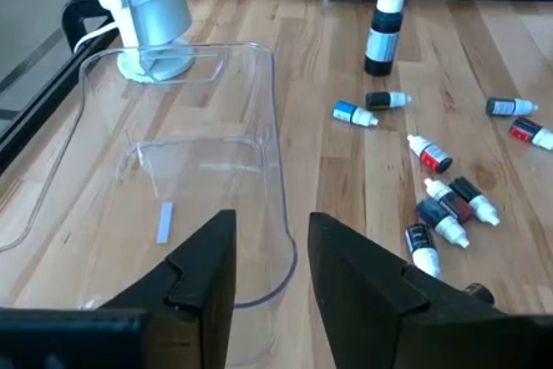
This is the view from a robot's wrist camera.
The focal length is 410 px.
Moving straight along its axis, the tool tip reaches the level of the small bottle at [527, 131] after 29.2 cm.
The sideways correction needed to align the end effector with the small bottle at [527, 131] is 27.4 cm to the right.
